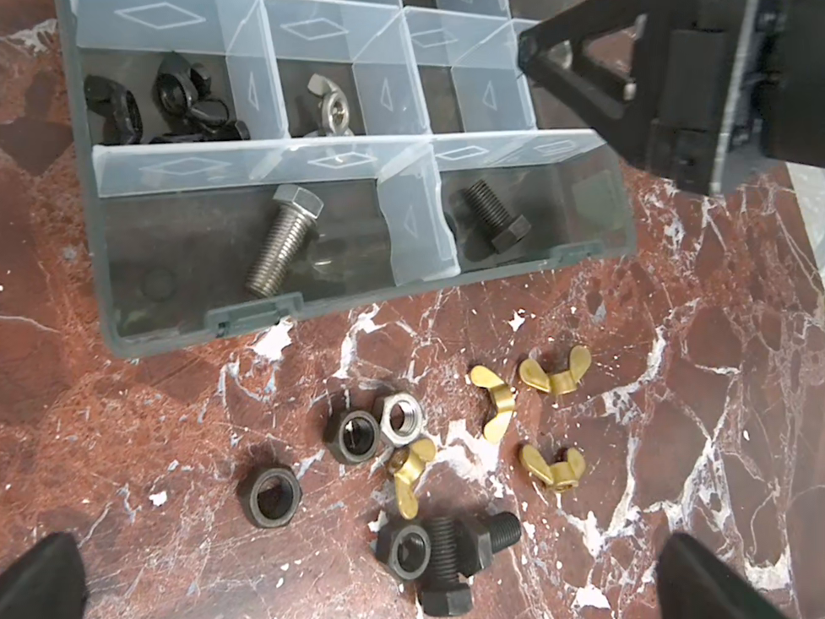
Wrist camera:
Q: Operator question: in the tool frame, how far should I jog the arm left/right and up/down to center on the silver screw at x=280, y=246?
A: Left: 0.041 m, down: 0.032 m
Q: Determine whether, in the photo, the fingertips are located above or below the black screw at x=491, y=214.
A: Below
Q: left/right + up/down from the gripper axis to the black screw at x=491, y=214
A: Right: 0.073 m, down: 0.049 m
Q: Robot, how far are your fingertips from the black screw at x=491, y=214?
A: 0.262 m
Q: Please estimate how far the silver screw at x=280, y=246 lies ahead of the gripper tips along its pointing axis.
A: 0.176 m
